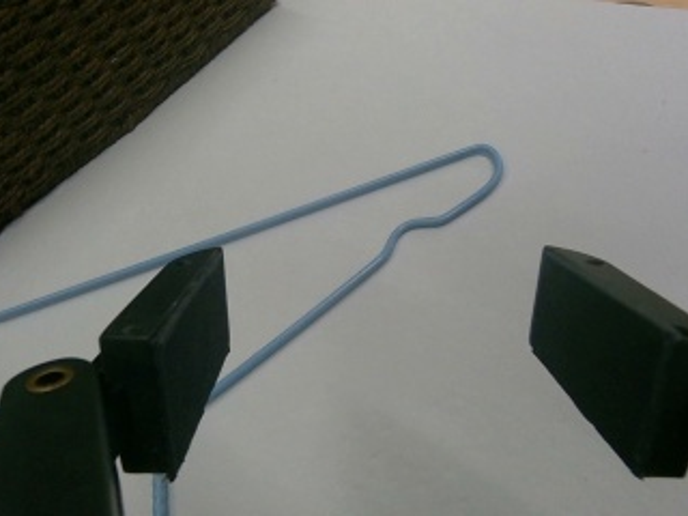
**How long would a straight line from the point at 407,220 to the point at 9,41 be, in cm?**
Close to 26.5 cm.

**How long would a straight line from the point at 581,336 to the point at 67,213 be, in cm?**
Close to 33.1 cm.

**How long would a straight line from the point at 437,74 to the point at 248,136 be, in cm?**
Close to 13.4 cm.

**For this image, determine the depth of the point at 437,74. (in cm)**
31.2 cm.

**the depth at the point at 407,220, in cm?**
It's roughly 24.5 cm from the lens.

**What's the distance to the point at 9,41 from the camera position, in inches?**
I'd say 11.0 in.

